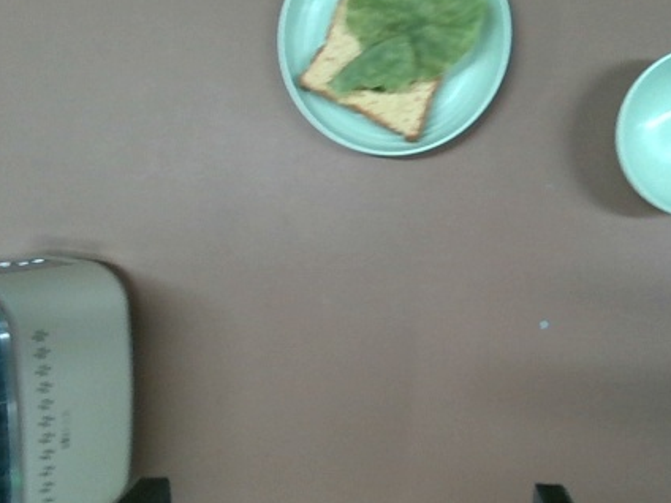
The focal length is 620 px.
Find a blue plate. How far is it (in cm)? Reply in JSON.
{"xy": [469, 89], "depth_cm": 53.7}
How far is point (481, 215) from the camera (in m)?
0.556
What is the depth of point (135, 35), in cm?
56.8
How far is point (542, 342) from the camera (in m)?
0.563
